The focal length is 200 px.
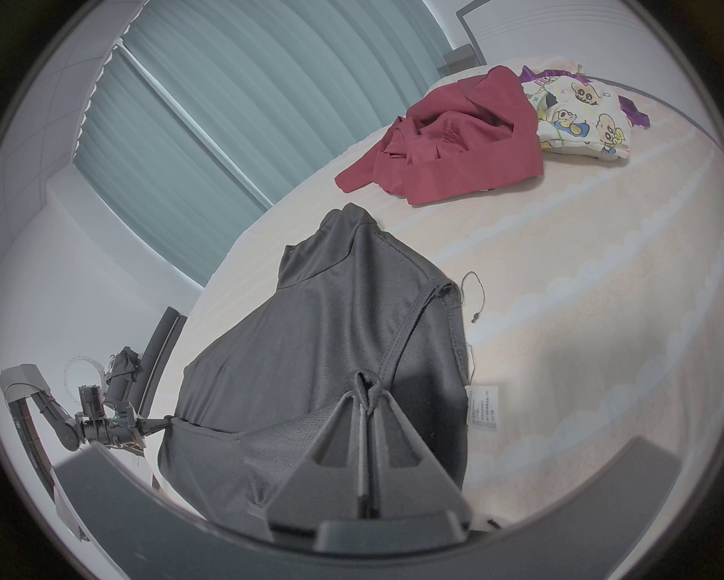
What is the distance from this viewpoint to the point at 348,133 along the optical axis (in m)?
1.126

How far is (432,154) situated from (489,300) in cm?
19.5

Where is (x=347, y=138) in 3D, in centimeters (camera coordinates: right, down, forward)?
(-9.9, -105.2, 115.0)

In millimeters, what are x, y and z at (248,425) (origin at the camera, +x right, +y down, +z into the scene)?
(-118, 140, 161)

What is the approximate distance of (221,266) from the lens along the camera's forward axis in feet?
3.361

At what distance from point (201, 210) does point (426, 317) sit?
7.060 ft

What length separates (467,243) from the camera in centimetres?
15.6

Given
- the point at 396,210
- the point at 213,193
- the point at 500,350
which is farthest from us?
the point at 213,193

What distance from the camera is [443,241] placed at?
173mm

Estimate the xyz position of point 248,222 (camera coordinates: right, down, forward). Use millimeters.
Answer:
(-1035, -616, 1577)

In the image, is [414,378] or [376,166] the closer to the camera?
[414,378]

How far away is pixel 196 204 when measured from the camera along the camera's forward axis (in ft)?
4.509

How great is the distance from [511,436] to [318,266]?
24.9 cm

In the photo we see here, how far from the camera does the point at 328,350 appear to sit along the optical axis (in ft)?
0.536

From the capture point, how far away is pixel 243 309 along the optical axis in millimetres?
364

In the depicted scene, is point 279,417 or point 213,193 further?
point 213,193

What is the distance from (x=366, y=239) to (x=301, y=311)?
0.111 metres

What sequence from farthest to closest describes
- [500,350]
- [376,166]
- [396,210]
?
[376,166] → [396,210] → [500,350]

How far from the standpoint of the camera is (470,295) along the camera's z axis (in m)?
0.130

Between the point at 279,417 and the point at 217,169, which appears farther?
the point at 217,169

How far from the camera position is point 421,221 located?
0.209 meters

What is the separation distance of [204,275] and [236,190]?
1.293 metres

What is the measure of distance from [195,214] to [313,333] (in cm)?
212.6
